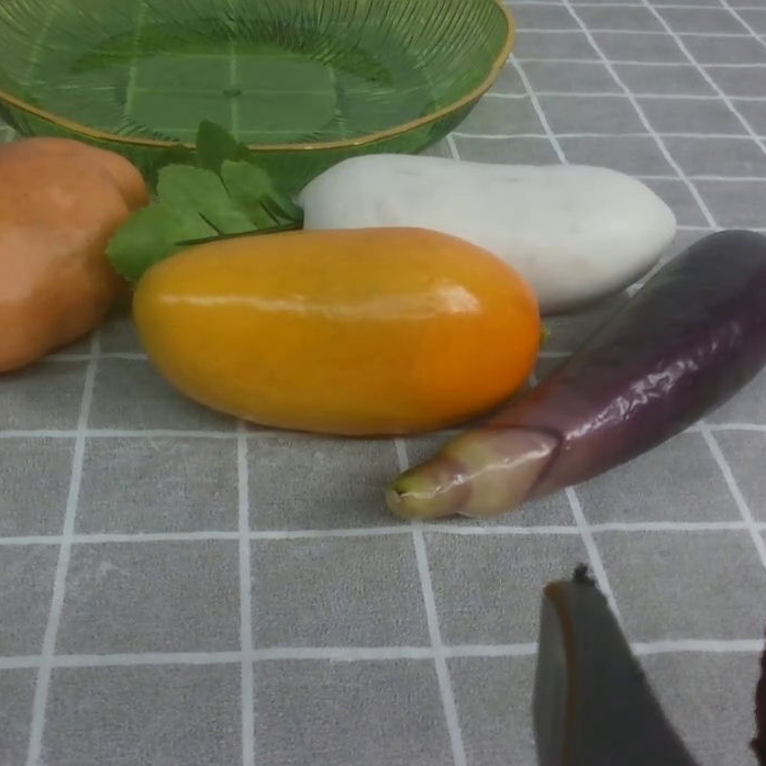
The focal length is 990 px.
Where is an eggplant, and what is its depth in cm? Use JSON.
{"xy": [685, 344], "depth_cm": 29.1}
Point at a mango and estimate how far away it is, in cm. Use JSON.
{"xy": [347, 331], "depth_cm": 26.7}
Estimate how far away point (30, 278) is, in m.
0.29
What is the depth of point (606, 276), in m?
0.32
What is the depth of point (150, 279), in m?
0.28
